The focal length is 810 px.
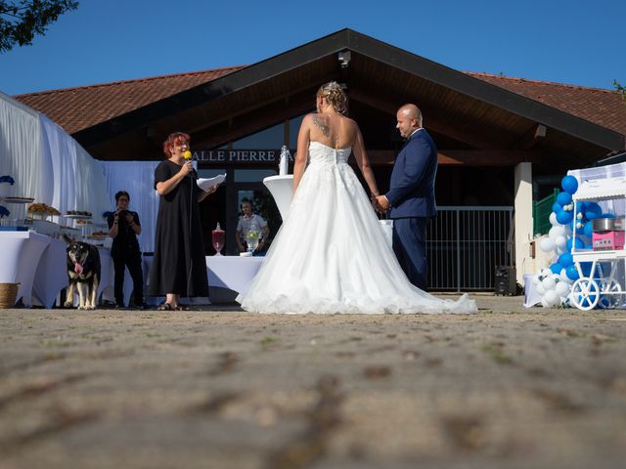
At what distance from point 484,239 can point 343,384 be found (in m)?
17.6

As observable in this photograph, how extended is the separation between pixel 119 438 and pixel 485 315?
18.1 feet

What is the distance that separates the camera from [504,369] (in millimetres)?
2375

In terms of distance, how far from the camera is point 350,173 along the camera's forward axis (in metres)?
7.43

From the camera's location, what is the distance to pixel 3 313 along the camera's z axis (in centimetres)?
738

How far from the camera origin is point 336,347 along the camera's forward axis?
3094 millimetres

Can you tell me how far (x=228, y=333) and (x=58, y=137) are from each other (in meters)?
8.70

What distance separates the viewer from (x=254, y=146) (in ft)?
59.0

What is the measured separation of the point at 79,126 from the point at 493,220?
31.8 feet

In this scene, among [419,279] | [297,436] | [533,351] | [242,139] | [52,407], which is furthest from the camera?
[242,139]

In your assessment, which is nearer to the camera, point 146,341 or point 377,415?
point 377,415

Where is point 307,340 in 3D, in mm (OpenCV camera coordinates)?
(-23, 454, 3463)

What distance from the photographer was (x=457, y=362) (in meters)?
2.56

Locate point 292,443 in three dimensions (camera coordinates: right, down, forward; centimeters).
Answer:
(-4, 37, 142)

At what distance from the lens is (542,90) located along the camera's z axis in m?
22.5

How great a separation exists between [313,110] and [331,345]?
15.4m

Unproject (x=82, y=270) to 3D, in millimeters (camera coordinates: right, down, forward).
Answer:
(-2628, 407, 9242)

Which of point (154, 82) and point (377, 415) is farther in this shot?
point (154, 82)

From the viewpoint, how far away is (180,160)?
321 inches

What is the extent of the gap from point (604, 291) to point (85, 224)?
7.49 metres

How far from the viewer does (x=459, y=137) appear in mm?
18016

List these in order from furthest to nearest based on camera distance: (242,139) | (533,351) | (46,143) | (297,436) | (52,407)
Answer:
(242,139) → (46,143) → (533,351) → (52,407) → (297,436)

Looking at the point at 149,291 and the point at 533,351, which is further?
the point at 149,291
